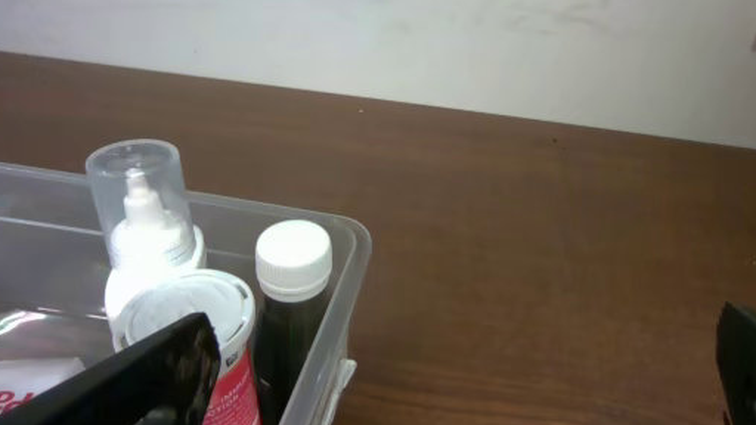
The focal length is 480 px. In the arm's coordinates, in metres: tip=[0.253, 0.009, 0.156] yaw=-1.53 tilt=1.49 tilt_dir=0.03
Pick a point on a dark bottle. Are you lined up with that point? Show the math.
Dark bottle: at (293, 251)
Spot straight below the gripper: below the picture
Gap right in the picture ≈ -0.057 m
Gap up in the picture ≈ 0.083 m
Picture right, in the arm's axes = (cos(yaw), sin(yaw)) = (cos(-1.53), sin(-1.53)) = (0.041, -0.999)
Picture up, in the arm's axes = (-sin(yaw), cos(yaw)) = (0.999, 0.041)
Move = gap right * picture right + gap up * picture up = -0.057 * (0.041, -0.999) + 0.083 * (0.999, 0.041) = (0.081, 0.060) m
New position = tip + move = (0.253, 0.009) + (0.081, 0.060) = (0.334, 0.069) m
Distance to move = sqrt(0.081^2 + 0.060^2) = 0.101 m
Lined up (within 0.02 m)? 0.101 >= 0.02, so no
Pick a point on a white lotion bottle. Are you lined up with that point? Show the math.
White lotion bottle: at (154, 241)
Spot straight below the gripper: below the picture
Gap right in the picture ≈ -0.107 m
Gap up in the picture ≈ 0.076 m
Picture right, in the arm's axes = (cos(yaw), sin(yaw)) = (cos(-1.53), sin(-1.53)) = (0.041, -0.999)
Picture up, in the arm's axes = (-sin(yaw), cos(yaw)) = (0.999, 0.041)
Move = gap right * picture right + gap up * picture up = -0.107 * (0.041, -0.999) + 0.076 * (0.999, 0.041) = (0.072, 0.110) m
New position = tip + move = (0.253, 0.009) + (0.072, 0.110) = (0.325, 0.119) m
Distance to move = sqrt(0.072^2 + 0.110^2) = 0.131 m
Lined up (within 0.02 m)? 0.131 >= 0.02, so no
